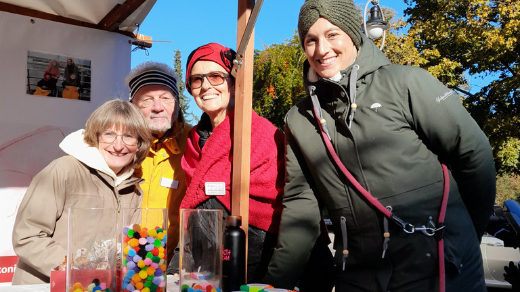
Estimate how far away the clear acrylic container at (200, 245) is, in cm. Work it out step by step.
Endpoints: (201, 209), (199, 291)
Physical size ≈ 25.2 cm
Size in pixels = √((201 - 199)² + (291 - 209)²) = 82 px
Focal length ≈ 440 px
Distance = focal length · physical size / size in pixels = 440 · 25.2 / 82 = 135.2 cm
